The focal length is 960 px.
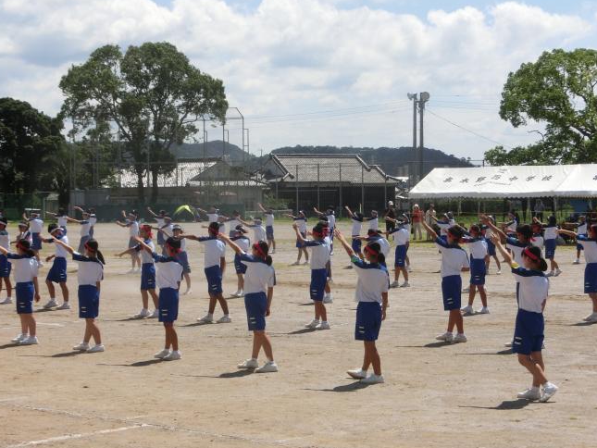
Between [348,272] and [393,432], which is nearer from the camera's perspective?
[393,432]

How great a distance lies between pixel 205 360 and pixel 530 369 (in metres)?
5.30

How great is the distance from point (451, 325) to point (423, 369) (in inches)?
99.9

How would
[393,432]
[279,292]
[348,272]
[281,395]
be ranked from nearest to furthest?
[393,432], [281,395], [279,292], [348,272]

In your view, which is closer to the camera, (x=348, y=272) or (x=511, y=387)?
(x=511, y=387)

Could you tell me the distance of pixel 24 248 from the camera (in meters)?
16.1

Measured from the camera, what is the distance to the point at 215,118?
74938 millimetres

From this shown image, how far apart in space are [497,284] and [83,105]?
57.3 meters

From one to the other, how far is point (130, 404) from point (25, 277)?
5.85 metres

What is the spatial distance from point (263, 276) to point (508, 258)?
11.2 feet

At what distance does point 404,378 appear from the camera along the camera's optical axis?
1273 centimetres

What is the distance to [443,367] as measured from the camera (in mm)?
13484

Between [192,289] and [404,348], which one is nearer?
[404,348]

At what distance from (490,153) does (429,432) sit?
50.5m

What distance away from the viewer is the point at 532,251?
1135cm

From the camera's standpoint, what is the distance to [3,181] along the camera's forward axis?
260ft

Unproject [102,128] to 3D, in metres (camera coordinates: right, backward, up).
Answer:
(-15.42, -75.43, 7.53)

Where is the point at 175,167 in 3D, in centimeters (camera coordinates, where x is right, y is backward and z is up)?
(-950, -7412, 439)

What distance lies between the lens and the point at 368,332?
1227cm

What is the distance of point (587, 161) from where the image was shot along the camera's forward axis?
54.6m

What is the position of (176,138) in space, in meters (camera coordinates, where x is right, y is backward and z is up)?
(-9.56, -75.12, 6.70)

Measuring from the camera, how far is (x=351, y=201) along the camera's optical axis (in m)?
78.1

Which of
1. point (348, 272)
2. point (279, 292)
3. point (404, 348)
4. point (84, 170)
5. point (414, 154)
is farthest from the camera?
point (84, 170)
